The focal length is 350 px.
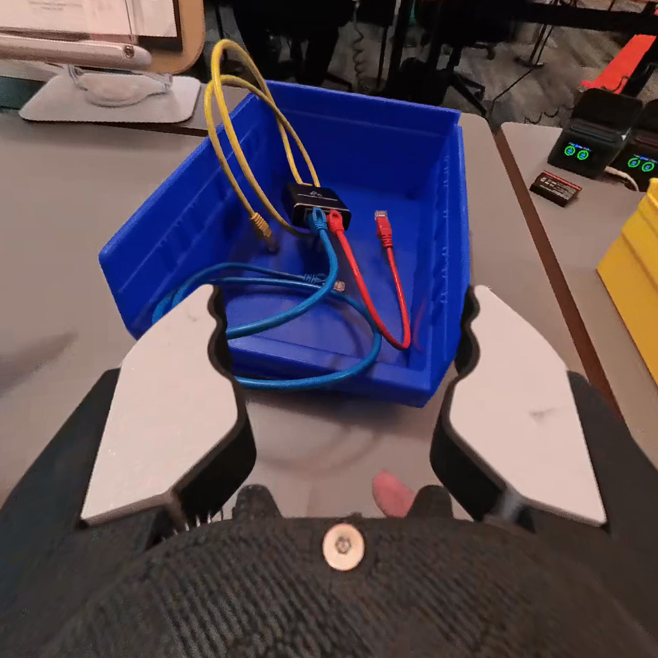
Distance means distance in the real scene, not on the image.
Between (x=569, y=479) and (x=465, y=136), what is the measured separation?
1.928 feet

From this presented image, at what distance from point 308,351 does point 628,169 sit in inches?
21.85

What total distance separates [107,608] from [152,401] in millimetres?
39

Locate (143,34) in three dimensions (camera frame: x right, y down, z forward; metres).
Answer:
(-0.207, -0.331, 0.376)

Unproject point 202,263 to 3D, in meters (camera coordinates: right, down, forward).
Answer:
(-0.107, -0.057, 0.298)

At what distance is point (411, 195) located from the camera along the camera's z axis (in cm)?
40.9

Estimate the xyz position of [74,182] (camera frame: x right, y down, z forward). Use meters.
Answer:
(-0.293, -0.171, 0.404)

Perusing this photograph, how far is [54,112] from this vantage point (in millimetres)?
486

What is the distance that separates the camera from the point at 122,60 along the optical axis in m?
0.383

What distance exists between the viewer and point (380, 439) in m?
0.253

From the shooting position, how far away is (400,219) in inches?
15.33

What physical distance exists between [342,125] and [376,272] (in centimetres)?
17.3

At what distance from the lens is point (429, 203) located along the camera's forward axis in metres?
0.360

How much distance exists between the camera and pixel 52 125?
47.2cm

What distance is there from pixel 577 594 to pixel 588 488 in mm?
21

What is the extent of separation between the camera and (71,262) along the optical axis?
0.335m

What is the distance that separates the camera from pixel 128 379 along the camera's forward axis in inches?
3.38
